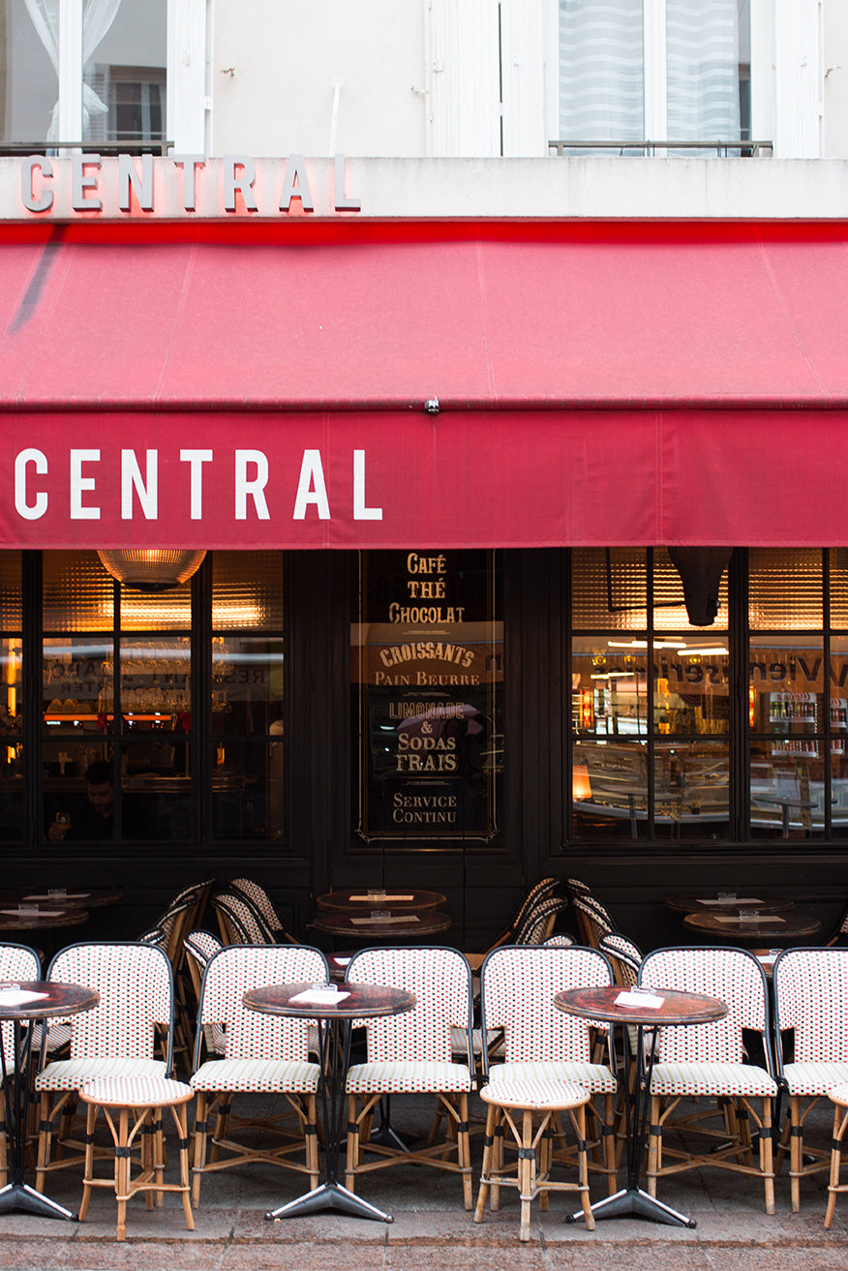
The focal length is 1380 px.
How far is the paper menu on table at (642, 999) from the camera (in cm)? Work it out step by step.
Edge pixels: (617, 996), (664, 1000)
True span ~ 20.3 cm
Span in the image = sqrt((664 - 617)**2 + (1000 - 996)**2) = 47 px
Distance = focal length * true span / span in the image = 1380 * 20.3 / 47 = 596.0 cm
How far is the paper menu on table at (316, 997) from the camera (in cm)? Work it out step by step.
Edge pixels: (289, 1001), (350, 993)
True span ~ 25.8 cm
Span in the image = sqrt((350 - 289)**2 + (1001 - 993)**2) = 62 px
Distance = focal length * true span / span in the image = 1380 * 25.8 / 62 = 574.3 cm
